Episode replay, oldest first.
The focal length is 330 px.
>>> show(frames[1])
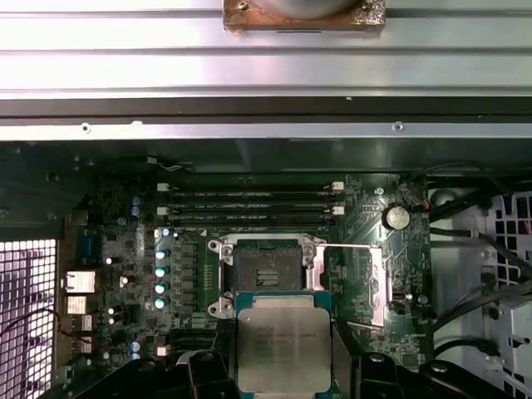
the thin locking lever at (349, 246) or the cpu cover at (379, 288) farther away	thin locking lever
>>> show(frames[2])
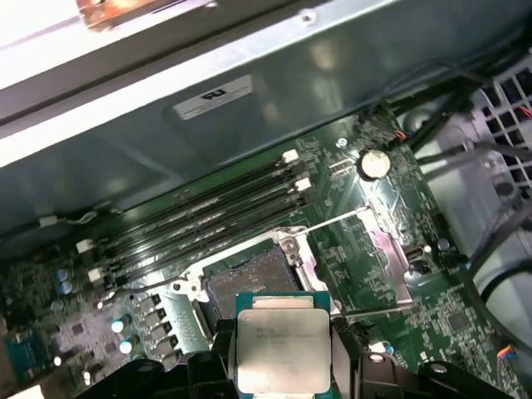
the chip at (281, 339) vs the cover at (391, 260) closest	chip
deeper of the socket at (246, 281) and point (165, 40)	socket at (246, 281)
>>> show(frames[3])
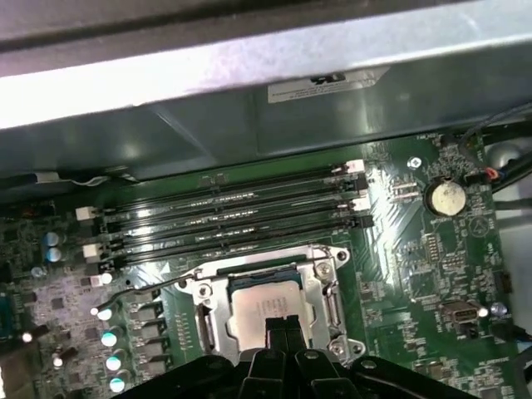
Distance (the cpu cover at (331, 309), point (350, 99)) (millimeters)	126
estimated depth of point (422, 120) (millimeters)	165
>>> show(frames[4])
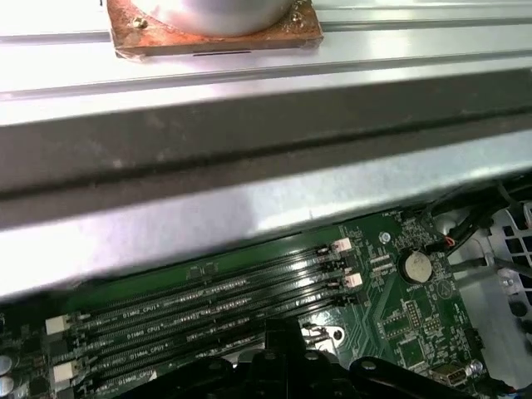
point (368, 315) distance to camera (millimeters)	201
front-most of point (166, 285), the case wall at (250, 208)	case wall at (250, 208)
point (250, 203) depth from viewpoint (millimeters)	42
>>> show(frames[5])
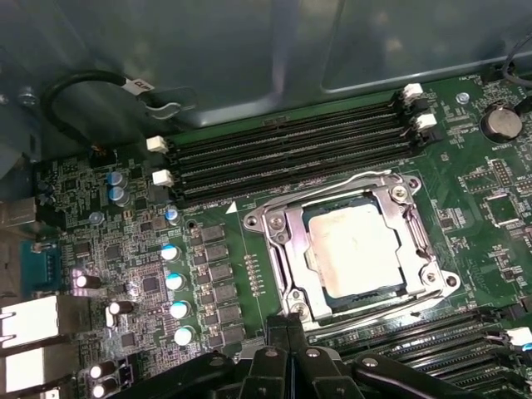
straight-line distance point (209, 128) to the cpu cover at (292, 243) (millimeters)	84
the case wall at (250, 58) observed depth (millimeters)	157
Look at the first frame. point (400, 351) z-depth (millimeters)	282
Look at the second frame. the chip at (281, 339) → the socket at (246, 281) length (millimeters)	77
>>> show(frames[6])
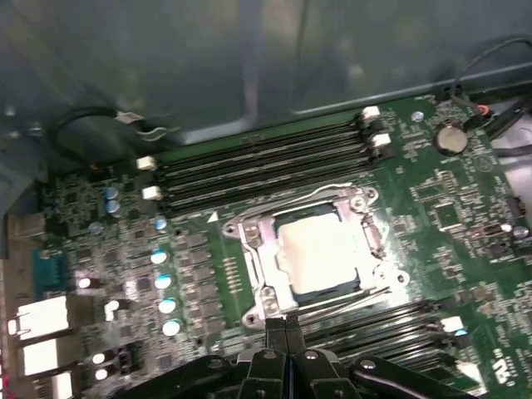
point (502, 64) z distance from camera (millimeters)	230
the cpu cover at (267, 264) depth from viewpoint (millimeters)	198
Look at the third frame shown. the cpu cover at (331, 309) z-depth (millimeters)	188
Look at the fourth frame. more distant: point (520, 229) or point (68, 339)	point (520, 229)
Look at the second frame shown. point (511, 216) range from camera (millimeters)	175
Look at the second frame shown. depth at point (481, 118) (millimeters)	243
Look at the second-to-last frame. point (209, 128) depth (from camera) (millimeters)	196
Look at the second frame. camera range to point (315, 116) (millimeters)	210
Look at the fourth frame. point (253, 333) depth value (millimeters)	179
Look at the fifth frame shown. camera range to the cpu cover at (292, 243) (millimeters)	171
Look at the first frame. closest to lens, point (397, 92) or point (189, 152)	point (189, 152)
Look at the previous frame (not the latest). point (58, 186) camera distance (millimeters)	184
